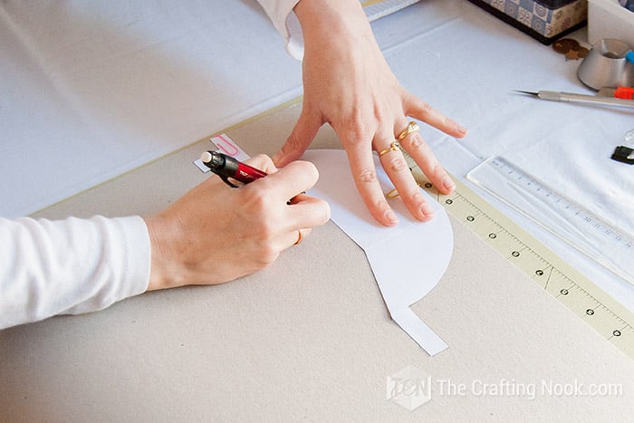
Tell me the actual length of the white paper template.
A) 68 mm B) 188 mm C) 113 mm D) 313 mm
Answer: B
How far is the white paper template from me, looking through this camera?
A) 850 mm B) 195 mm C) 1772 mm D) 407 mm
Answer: A
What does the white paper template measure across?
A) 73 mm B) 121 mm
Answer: A
